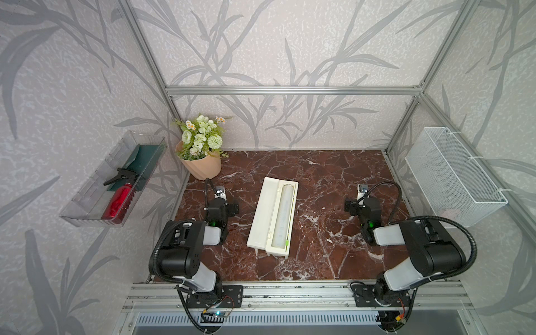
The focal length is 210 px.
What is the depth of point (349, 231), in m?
0.92
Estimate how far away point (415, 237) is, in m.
0.49
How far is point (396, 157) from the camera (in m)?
1.21
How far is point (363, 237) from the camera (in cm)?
74.4
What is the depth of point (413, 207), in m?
1.04
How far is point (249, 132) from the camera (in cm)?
118.0
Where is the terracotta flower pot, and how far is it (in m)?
(210, 165), 0.960 m
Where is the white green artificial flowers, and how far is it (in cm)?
(209, 132), 88.4 cm
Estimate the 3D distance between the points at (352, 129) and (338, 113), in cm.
14.8
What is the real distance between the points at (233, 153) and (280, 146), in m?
0.29
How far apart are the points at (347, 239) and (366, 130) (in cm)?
63.4
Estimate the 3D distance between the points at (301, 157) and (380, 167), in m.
0.44
